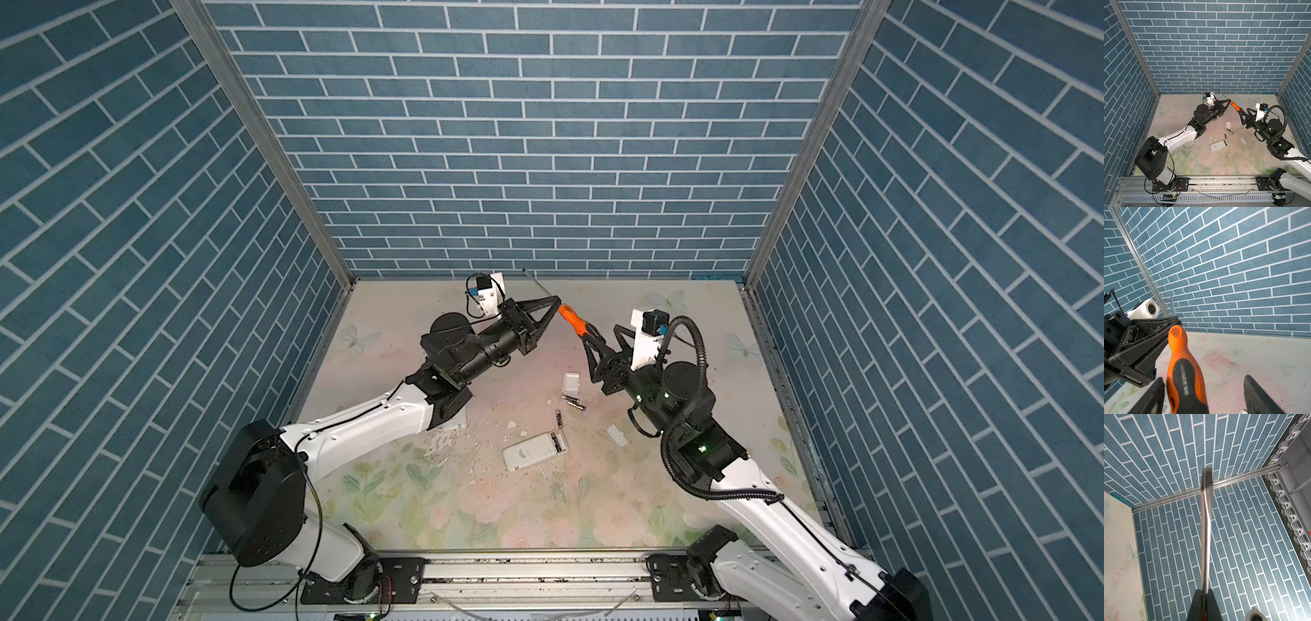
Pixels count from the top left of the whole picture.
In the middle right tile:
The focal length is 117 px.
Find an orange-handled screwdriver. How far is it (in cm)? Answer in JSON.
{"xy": [1178, 350], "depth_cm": 12.0}
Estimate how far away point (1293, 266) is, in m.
0.402
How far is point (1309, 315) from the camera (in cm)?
45.2
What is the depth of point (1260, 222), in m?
0.384
